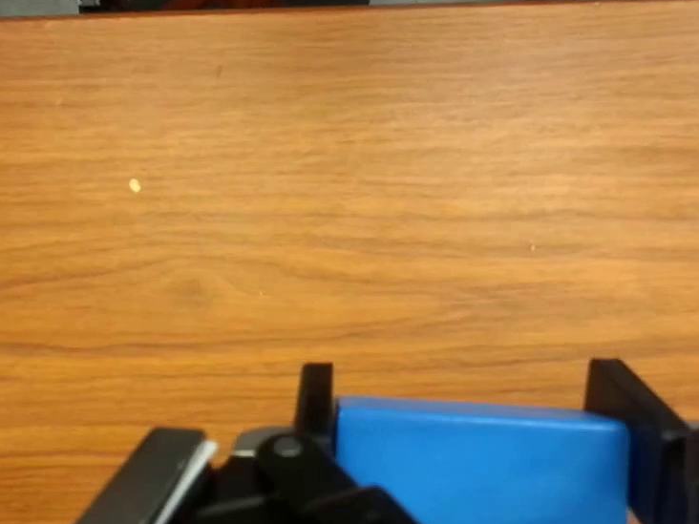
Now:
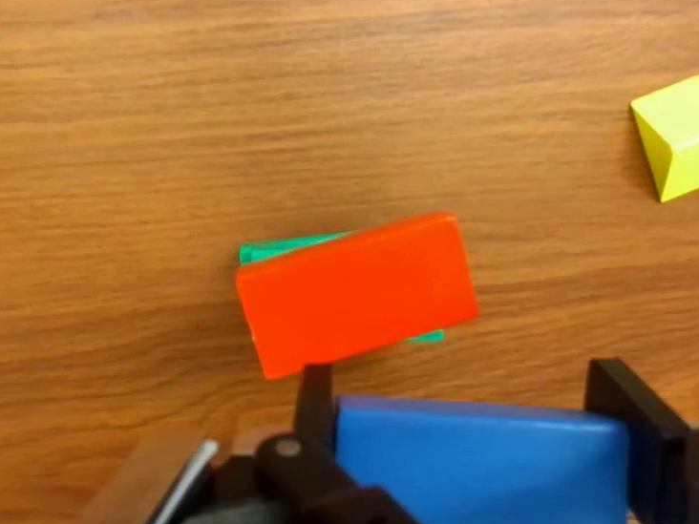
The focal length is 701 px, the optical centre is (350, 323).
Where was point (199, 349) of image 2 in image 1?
out of view
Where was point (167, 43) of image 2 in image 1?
[407, 359]
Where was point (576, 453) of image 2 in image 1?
moved
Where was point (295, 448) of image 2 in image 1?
on the gripper
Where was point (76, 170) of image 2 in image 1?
hidden
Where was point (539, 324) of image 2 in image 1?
out of view
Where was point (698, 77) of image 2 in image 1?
out of view
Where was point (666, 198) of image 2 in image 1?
out of view
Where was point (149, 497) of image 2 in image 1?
on the gripper
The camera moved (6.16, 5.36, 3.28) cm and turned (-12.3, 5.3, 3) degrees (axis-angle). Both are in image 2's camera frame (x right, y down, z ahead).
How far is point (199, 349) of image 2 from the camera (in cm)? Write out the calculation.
In image 1: out of view, so can't triangulate
Depth by eye ≈ 27.0 cm
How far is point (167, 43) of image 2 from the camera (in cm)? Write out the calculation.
In image 1: (407, 359)
Lens distortion: small
Without the rotation = (407, 359) rotated by (12.3, -5.3, -3) degrees = (340, 206)
Parallax in x = 340 - 167 = 173 px
Pixels from centre = 340 - 350 = -10 px
Depth = (focal length * move right - pixels from centre * move ahead) / parallax = (701 * 6.16 - (-10) * 3.28) / 173 = (4318.16 - (-32.8)) / 173 = 4350.96 / 173 = 25.2 cm
